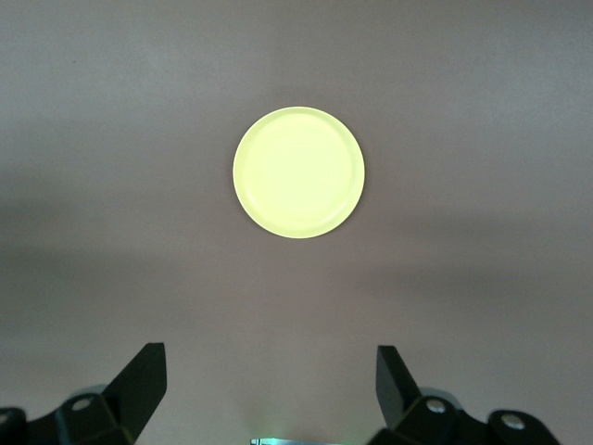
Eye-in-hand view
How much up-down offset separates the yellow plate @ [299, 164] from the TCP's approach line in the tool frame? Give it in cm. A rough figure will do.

Up: 10 cm.

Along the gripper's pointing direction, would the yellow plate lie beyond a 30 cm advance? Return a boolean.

True

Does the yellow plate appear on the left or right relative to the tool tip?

Right.

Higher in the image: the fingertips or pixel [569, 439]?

The fingertips.

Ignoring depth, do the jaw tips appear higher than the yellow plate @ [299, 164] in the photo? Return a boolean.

False.

